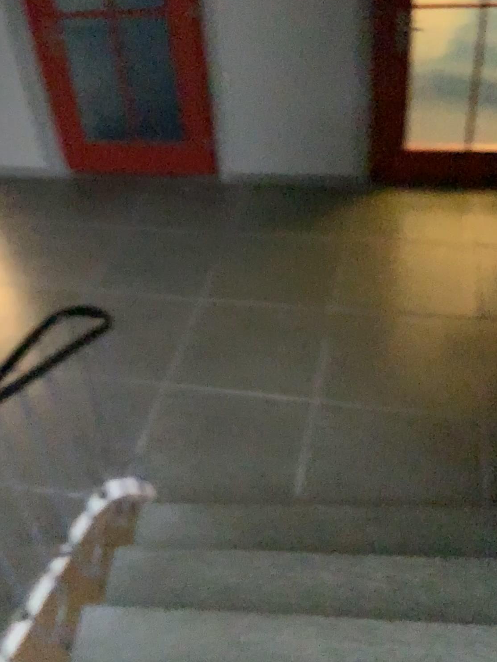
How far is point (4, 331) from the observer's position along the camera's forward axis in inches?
155

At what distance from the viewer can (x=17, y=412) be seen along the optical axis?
3.38 meters

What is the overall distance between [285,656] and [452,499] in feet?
3.67

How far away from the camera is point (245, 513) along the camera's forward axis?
9.00 feet

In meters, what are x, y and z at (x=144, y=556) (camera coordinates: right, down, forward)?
(-0.35, 0.75, 2.45)

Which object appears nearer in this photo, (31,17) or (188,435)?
(188,435)

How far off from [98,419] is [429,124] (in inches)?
112

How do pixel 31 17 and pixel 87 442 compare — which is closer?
pixel 87 442

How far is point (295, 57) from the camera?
14.2 ft

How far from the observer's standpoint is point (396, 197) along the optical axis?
4.66m

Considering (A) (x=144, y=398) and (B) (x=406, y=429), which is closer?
(B) (x=406, y=429)

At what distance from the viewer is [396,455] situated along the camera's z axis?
3.08 m

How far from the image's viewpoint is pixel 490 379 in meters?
3.37

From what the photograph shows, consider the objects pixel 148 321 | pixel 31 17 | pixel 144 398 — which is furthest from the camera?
pixel 31 17

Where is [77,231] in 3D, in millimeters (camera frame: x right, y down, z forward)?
(-1119, -653, 4687)

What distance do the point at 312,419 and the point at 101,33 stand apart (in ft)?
9.57

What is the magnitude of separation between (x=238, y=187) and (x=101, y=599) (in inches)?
126

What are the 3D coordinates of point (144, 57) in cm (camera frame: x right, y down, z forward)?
(-67, -178, 460)

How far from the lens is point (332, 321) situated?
377 centimetres

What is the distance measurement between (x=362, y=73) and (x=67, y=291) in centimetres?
221

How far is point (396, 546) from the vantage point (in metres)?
2.48

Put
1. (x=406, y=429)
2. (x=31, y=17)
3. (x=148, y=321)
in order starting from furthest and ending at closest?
(x=31, y=17) > (x=148, y=321) > (x=406, y=429)

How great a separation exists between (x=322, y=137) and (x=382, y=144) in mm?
389
